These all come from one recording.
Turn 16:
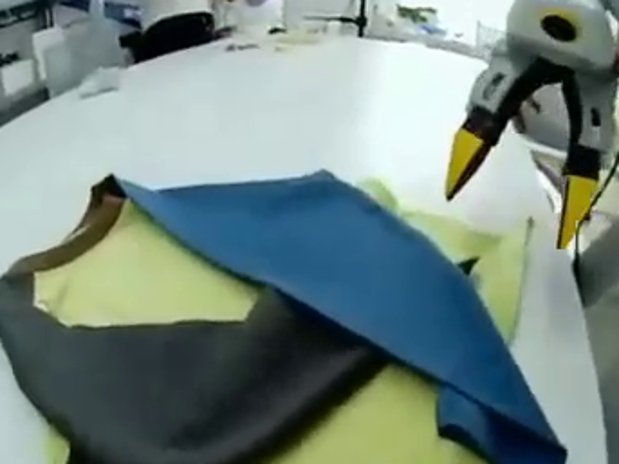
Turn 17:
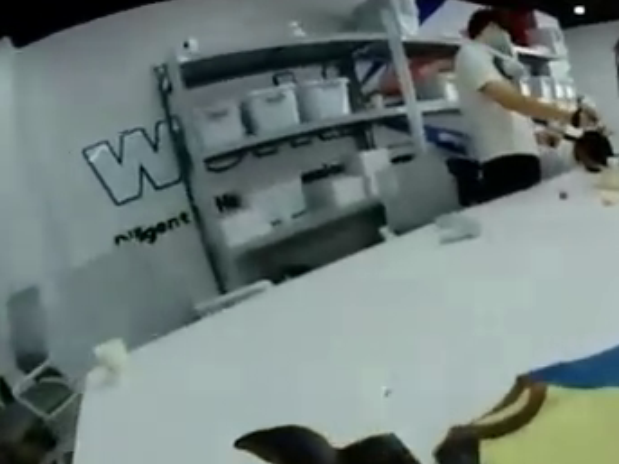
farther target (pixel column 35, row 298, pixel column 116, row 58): pixel column 116, row 58
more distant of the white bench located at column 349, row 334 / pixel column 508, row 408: white bench located at column 349, row 334
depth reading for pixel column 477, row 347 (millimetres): 508
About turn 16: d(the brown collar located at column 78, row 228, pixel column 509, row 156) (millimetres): 557
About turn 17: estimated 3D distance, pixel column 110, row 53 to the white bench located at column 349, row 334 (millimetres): 2576
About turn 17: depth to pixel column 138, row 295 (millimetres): 1109
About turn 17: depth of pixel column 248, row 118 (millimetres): 2183
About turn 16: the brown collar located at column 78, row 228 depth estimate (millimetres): 323
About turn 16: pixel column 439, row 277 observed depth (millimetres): 244
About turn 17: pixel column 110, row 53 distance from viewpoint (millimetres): 2208
